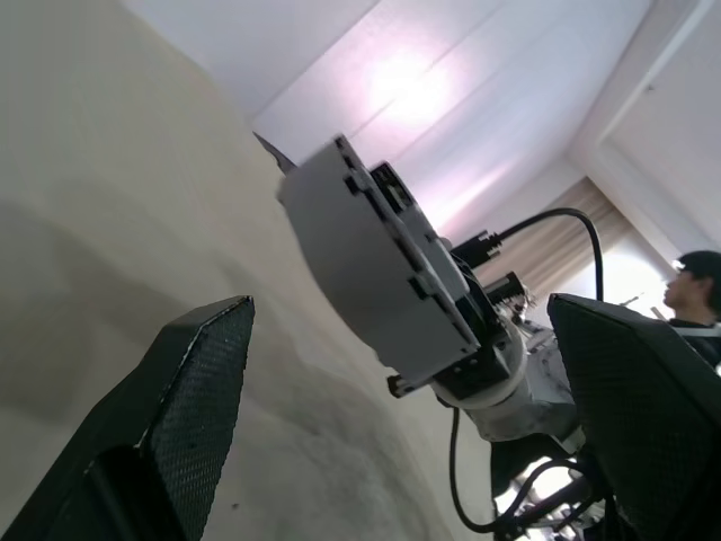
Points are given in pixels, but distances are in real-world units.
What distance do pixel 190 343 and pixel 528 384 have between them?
29.3 centimetres

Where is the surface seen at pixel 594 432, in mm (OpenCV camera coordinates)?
(46, 31, 84)

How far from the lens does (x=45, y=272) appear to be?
17.7 cm

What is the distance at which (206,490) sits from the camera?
74 millimetres

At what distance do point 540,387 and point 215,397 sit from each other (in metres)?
0.292

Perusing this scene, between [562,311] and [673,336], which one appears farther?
[562,311]

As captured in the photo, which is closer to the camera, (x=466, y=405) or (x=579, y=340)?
(x=579, y=340)

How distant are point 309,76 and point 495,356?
0.897 meters

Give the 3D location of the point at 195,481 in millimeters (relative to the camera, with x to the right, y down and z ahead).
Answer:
(-26, 33, 69)

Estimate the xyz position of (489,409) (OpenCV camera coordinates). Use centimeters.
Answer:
(8.9, 9.4, 29.9)

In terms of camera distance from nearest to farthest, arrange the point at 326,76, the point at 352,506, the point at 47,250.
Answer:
the point at 47,250
the point at 352,506
the point at 326,76

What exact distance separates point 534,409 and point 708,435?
10.85 inches

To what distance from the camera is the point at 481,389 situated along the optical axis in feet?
0.870

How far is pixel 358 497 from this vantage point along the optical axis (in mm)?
269

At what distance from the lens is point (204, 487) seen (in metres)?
0.072

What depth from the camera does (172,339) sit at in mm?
72

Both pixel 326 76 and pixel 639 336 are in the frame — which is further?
pixel 326 76

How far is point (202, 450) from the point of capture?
0.072 metres

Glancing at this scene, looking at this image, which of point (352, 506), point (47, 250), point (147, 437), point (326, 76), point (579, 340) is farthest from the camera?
point (326, 76)

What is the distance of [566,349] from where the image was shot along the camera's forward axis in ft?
0.320

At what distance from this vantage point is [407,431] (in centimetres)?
41.5

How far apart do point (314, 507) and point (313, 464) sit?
2.8 centimetres
